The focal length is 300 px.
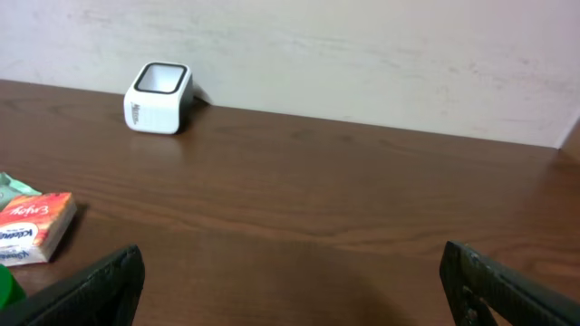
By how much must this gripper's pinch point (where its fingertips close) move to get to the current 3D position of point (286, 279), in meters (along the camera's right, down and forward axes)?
(0.000, 0.077, 0.183)

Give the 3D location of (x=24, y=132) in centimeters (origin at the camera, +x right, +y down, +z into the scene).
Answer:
(-40.4, -4.5, 44.9)

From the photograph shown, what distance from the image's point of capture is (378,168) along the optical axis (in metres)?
0.468

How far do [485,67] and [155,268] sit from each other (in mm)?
618

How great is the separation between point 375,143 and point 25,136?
56.9 cm

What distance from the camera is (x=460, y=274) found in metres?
0.084

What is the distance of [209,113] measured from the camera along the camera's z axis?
0.577 m

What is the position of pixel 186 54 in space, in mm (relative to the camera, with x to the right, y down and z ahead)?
(-194, -206, 564)

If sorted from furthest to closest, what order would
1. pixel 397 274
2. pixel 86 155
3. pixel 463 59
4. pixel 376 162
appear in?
pixel 463 59 → pixel 376 162 → pixel 86 155 → pixel 397 274

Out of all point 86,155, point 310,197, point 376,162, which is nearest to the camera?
point 310,197

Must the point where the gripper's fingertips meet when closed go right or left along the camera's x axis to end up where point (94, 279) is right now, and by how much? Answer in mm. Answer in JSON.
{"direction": "left", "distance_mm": 48}

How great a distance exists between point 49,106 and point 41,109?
1.6 centimetres

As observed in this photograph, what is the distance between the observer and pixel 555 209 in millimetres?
422

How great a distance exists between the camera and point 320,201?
384mm

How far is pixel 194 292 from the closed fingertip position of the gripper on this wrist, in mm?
199

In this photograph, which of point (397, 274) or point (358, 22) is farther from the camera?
point (358, 22)

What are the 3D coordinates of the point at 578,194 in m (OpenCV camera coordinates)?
(0.464, 0.052, 0.465)

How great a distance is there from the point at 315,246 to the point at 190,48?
0.445 meters

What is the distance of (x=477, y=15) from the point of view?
0.495 meters

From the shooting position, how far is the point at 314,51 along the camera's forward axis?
545 millimetres

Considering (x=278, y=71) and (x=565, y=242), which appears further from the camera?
(x=278, y=71)

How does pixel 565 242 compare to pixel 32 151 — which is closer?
pixel 565 242

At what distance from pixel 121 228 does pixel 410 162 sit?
43.3cm

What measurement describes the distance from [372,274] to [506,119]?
0.499m

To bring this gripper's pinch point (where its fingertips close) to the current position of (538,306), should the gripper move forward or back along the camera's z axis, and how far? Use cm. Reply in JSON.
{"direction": "back", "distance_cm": 3.6}

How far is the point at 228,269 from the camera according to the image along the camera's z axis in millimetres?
281

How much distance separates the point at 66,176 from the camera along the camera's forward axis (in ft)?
1.224
